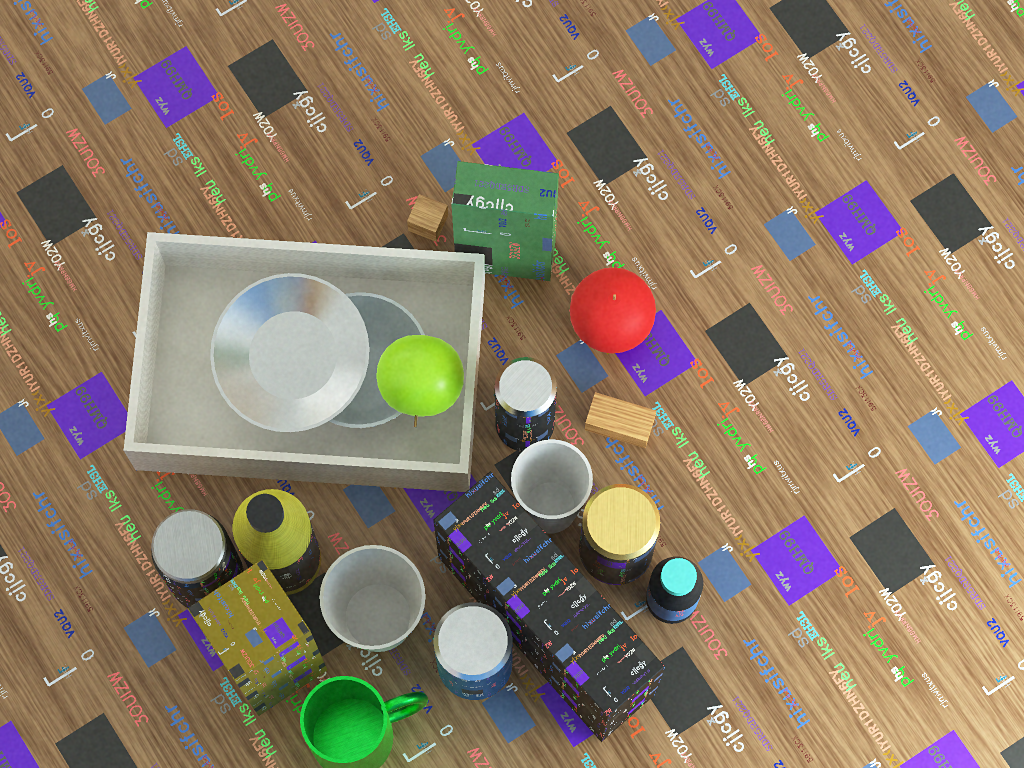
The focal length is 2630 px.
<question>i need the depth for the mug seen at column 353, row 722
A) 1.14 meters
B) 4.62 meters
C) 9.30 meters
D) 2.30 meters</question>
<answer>D</answer>
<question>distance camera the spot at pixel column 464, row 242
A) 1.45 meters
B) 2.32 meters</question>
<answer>B</answer>
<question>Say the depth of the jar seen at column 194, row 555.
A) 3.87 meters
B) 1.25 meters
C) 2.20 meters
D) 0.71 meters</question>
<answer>C</answer>
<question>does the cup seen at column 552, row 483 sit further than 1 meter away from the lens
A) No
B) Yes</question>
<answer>B</answer>
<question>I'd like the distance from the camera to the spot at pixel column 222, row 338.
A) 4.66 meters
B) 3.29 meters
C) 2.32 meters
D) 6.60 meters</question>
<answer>C</answer>
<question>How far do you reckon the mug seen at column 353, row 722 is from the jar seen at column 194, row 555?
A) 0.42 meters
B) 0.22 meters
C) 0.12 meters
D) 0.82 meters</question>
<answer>B</answer>
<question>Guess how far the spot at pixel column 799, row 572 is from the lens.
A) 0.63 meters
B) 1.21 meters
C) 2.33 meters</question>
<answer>C</answer>
